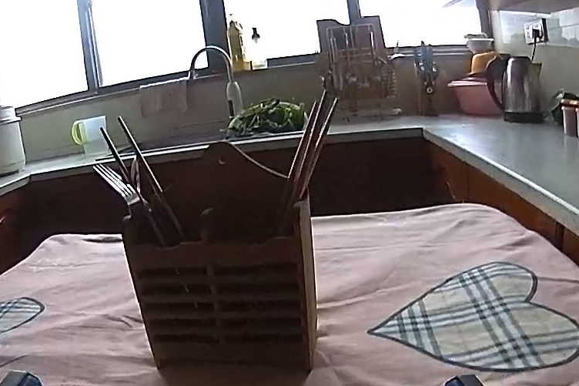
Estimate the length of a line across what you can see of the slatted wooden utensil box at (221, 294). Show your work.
Real size ≈ 14.9 cm
Edge pixels: (139, 303), (314, 285)
Size in the image = √((314 - 139)² + (303 - 285)²) = 176 px
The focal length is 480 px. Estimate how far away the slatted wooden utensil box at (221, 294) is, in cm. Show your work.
Distance = focal length · real size / size in the image = 480 · 14.9 / 176 = 40.6 cm
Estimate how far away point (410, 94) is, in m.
1.75
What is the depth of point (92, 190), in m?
1.66
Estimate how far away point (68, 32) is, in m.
2.25
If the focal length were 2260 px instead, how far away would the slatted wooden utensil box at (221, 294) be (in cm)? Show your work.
Distance = focal length · real size / size in the image = 2260 · 14.9 / 176 = 191.3 cm
